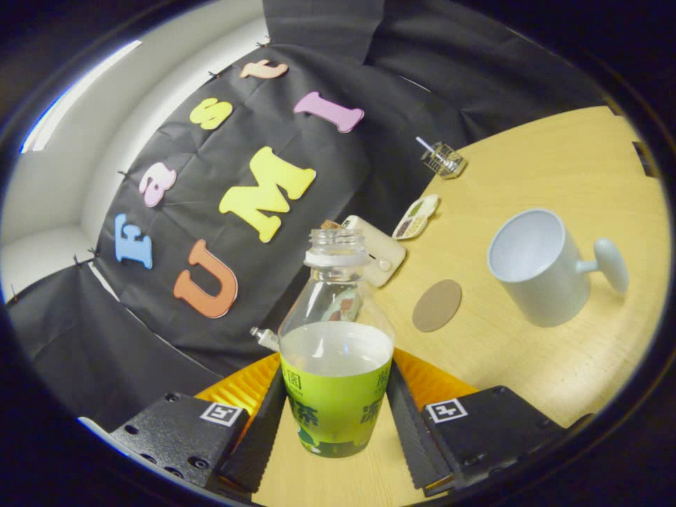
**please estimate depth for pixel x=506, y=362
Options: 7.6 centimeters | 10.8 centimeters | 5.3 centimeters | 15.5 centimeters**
15.5 centimeters

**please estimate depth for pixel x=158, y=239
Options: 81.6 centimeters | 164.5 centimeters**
81.6 centimeters

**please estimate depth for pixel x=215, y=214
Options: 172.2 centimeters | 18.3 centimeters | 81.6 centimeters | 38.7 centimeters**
81.6 centimeters

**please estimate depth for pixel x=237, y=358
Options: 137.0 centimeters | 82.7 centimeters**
82.7 centimeters

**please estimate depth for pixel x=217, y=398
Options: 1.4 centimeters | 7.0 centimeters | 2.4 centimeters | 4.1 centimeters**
7.0 centimeters

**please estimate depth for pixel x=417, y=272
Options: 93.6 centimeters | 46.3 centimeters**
46.3 centimeters

